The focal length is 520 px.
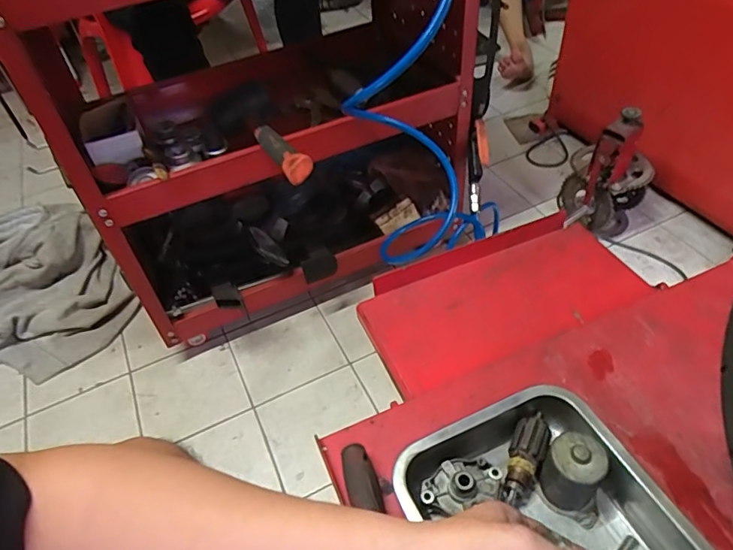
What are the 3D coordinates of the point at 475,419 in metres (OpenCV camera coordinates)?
(0.110, 0.146, 0.526)

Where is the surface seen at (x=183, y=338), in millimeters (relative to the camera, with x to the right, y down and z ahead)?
(-354, 123, 1010)

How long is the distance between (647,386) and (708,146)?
0.884 meters

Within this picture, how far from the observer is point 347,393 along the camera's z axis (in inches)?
39.04

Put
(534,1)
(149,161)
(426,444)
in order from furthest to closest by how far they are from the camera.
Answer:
(534,1), (149,161), (426,444)

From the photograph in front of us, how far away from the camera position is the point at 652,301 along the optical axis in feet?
2.194

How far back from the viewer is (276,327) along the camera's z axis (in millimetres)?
1114

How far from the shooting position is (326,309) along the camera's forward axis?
3.746 feet

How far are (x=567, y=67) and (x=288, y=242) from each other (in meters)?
0.942

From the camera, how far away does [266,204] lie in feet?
4.126

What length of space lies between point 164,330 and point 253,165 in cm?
37.8

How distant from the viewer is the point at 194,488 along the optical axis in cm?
31.1

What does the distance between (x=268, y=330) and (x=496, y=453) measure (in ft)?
2.189

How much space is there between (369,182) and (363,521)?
0.905 metres

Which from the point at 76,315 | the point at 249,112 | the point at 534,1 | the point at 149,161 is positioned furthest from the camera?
the point at 534,1

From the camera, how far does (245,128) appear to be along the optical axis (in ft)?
3.326

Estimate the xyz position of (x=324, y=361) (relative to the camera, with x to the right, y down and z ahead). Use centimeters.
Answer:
(-8.5, 17.1, 104.1)

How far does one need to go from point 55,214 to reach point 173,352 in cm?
50.3

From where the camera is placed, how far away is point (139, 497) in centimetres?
30.2

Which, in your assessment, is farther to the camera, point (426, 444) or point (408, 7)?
point (408, 7)

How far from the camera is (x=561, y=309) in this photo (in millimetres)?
669

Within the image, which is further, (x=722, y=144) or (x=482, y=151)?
(x=722, y=144)

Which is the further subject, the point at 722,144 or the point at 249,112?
the point at 722,144
